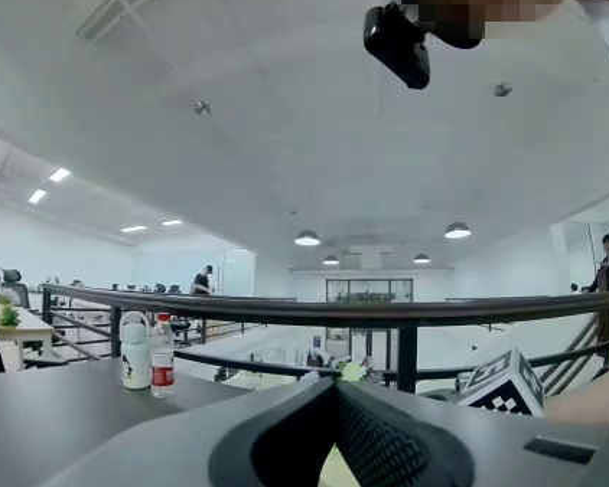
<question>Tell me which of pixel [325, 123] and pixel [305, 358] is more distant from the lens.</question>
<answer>pixel [305, 358]</answer>
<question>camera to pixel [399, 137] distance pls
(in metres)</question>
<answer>around 3.17 m</answer>
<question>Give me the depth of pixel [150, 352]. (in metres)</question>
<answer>around 0.49 m</answer>
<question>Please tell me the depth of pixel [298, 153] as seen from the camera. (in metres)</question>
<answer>around 3.85 m</answer>
